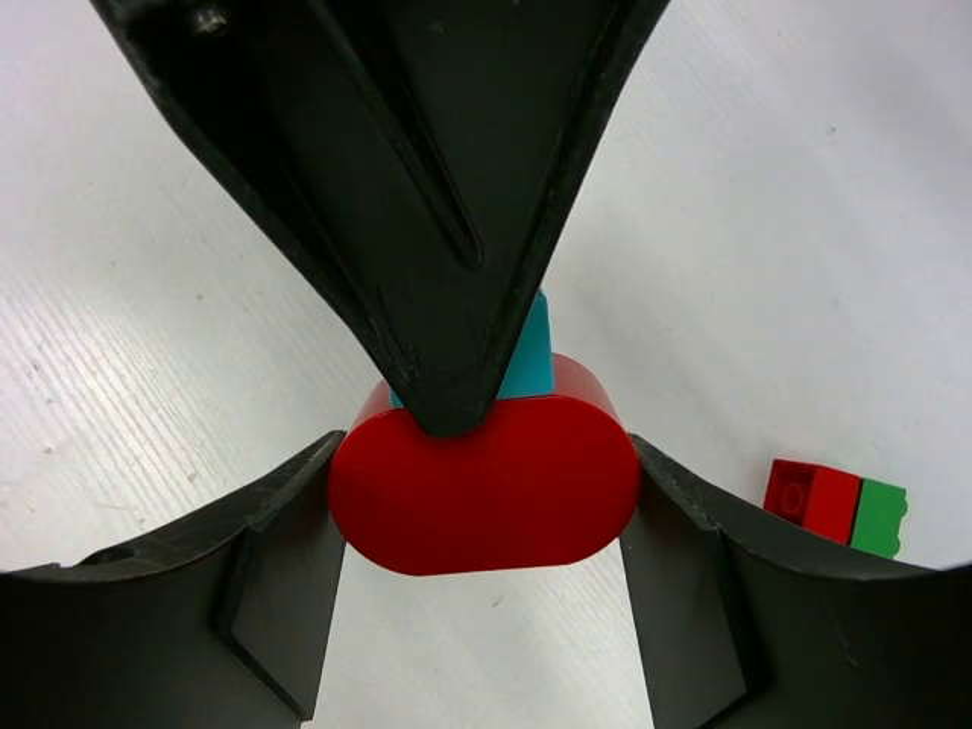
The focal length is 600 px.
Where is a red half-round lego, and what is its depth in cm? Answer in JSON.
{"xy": [535, 489], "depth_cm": 11.8}
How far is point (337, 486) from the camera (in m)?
0.12
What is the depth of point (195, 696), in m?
0.07
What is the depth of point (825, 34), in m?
0.29
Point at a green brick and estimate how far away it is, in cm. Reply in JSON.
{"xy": [883, 508], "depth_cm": 23.8}
